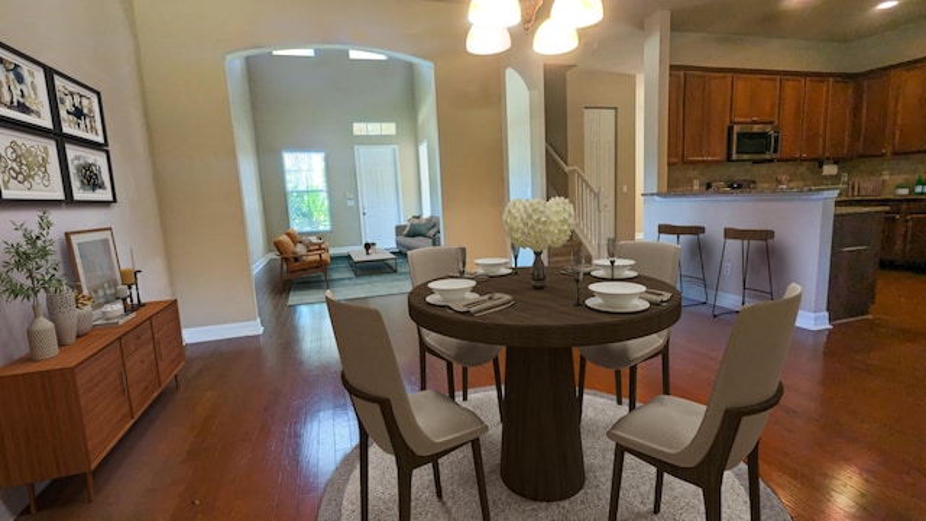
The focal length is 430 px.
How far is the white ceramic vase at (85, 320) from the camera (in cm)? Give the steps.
Opposite edges: (85, 305), (85, 334)
Actual size ~ 14.3 cm
Size in pixels = 334 - 305 = 29 px
Distance = focal length * actual size / size in pixels = 430 * 14.3 / 29 = 212.0 cm
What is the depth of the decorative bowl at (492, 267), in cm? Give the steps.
Opposite edges: (475, 264), (509, 264)
Actual size ~ 17.5 cm
Size in pixels = 509 - 475 = 34 px
Distance = focal length * actual size / size in pixels = 430 * 17.5 / 34 = 221.3 cm
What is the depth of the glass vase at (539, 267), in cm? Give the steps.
Opposite edges: (539, 250), (538, 289)
Actual size ~ 16.6 cm
Size in pixels = sqrt((539 - 538)**2 + (289 - 250)**2) = 39 px
Distance = focal length * actual size / size in pixels = 430 * 16.6 / 39 = 183.0 cm
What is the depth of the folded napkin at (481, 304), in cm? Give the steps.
Opposite edges: (454, 311), (512, 296)
Actual size ~ 21.2 cm
Size in pixels = sqrt((512 - 454)**2 + (311 - 296)**2) = 60 px
Distance = focal length * actual size / size in pixels = 430 * 21.2 / 60 = 151.9 cm
